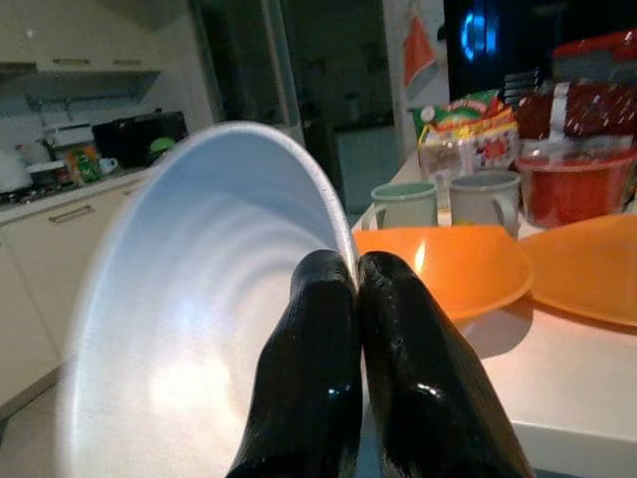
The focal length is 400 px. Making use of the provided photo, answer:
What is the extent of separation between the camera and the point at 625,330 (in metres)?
0.293

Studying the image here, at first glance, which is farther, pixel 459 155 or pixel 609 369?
pixel 459 155

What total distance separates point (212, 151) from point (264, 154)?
0.025m

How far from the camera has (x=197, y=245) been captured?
18.5 cm

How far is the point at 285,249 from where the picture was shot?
0.538 feet

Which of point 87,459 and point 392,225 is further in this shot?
point 392,225

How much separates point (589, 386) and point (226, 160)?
262 mm

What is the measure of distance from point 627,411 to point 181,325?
0.255m

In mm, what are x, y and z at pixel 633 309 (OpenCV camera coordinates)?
(242, 57, 306)

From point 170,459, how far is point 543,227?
19.42 inches

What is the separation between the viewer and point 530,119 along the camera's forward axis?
1.835ft

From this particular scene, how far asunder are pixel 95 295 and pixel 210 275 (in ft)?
0.172

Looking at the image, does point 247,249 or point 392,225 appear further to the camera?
point 392,225

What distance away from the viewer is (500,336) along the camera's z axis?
0.315m

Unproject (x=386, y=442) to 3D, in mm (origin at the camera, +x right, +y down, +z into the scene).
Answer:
(11, 33, 63)

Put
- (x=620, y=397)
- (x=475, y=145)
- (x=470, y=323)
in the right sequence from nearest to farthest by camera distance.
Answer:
(x=620, y=397) → (x=470, y=323) → (x=475, y=145)

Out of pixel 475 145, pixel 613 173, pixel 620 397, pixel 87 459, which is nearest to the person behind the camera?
pixel 87 459

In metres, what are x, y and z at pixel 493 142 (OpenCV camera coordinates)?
(0.249, -0.131, 0.569)

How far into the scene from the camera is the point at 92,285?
7.16 inches

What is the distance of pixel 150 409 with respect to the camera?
0.172m

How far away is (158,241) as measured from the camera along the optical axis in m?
0.185

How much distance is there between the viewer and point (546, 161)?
49.7 cm

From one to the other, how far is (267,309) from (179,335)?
0.048 meters
